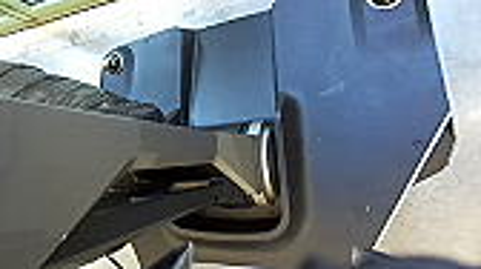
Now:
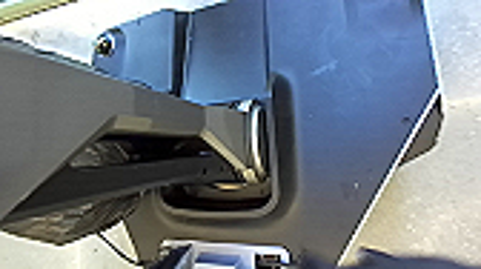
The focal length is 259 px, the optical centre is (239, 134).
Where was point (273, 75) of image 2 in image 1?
[281, 96]
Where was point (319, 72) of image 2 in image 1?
[328, 93]
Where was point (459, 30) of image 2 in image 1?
[467, 45]
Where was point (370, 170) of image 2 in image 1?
[382, 193]
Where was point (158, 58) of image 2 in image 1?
[167, 77]
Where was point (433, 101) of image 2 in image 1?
[445, 124]
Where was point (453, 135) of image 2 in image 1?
[464, 151]
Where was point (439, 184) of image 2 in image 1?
[450, 201]
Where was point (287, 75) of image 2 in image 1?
[296, 96]
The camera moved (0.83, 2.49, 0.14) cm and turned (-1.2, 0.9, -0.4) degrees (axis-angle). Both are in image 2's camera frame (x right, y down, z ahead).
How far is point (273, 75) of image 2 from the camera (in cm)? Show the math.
In image 1: (281, 96)
Lens distortion: small
With the camera's turn undone = (281, 96) rotated by (1.2, -0.9, 0.4) degrees = (277, 91)
Shift in y = 91 − 75 = 16 px
Pixels from centre = 91 − 134 = -43 px
Depth = (focal length × move down − pixels from centre × move ahead) ÷ shift = (259 × 2.49 − (-43) × 0.14) ÷ 16 = (644.91 − (-6.02)) ÷ 16 = 650.93 ÷ 16 = 40.7 cm
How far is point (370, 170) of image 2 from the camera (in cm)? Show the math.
In image 1: (382, 193)
Lens distortion: small
With the camera's turn undone = (382, 193) rotated by (1.2, -0.9, 0.4) degrees = (376, 188)
Shift in y = 188 − 170 = 18 px
Pixels from centre = 188 − 134 = 54 px
Depth = (focal length × move down − pixels from centre × move ahead) ÷ shift = (259 × 2.49 − 54 × 0.14) ÷ 18 = (644.91 − 7.56) ÷ 18 = 637.35 ÷ 18 = 35.4 cm
